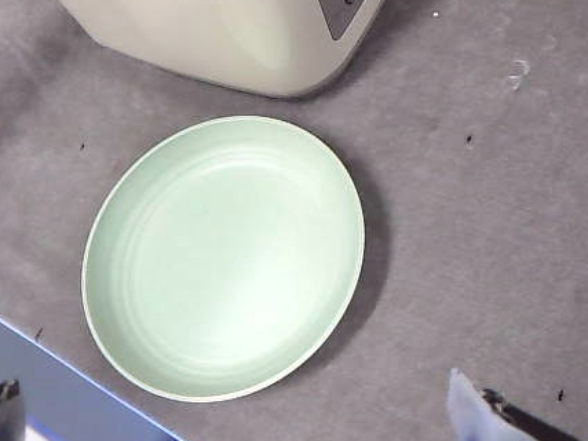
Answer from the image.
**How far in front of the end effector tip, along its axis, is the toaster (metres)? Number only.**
0.272

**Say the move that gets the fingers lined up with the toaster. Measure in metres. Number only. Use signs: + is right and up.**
(0.011, 0.080)

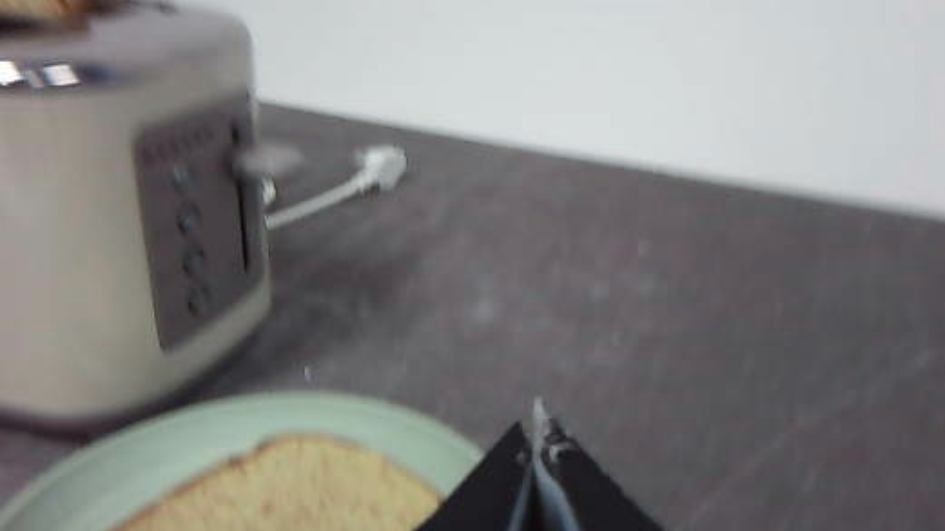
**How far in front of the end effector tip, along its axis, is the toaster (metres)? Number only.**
0.204

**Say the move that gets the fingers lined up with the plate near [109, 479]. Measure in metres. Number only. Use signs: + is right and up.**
(-0.176, -0.126)

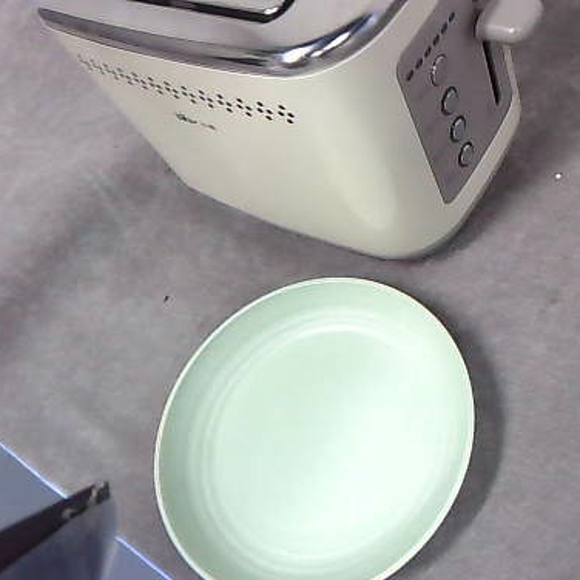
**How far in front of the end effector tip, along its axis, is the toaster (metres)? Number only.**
0.230

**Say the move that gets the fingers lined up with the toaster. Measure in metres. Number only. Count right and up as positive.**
(-0.003, 0.062)

